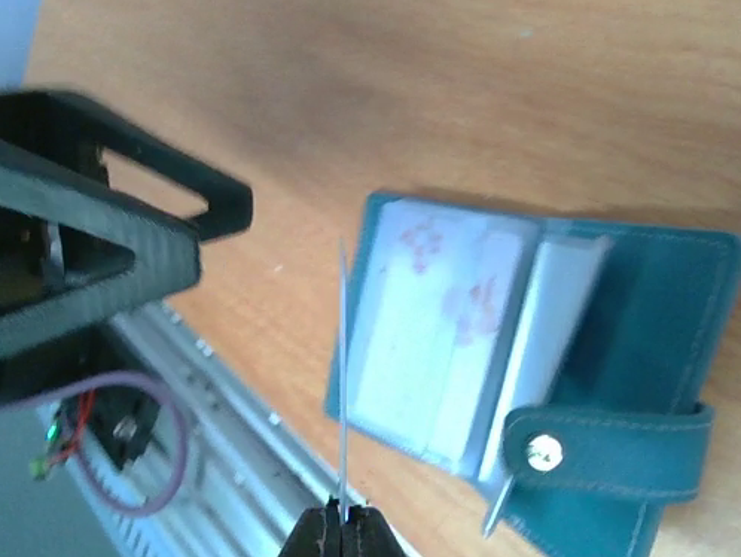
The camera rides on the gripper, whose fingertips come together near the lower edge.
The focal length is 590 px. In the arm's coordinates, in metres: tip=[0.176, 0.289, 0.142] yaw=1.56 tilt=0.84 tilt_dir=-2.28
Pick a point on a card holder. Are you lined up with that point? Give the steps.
Card holder: pixel (612, 452)
Going straight down, the gripper lands at: (534, 467)
Gap right in the picture ≈ 0.020 m
Gap up in the picture ≈ 0.006 m
Picture right, in the arm's axes = (cos(yaw), sin(yaw)) = (cos(1.56), sin(1.56)) = (0.011, 1.000)
Picture up, in the arm's axes = (-sin(yaw), cos(yaw)) = (-1.000, 0.011)
Move = gap right × picture right + gap up × picture up = 0.020 × (0.011, 1.000) + 0.006 × (-1.000, 0.011) = (-0.006, 0.020) m
New position = tip + move = (0.176, 0.289) + (-0.006, 0.020) = (0.170, 0.309) m
Length of the move = √((-0.006)² + 0.020²) = 0.021 m
Lined up (within 0.02 m)? 0.021 ≥ 0.02, so no
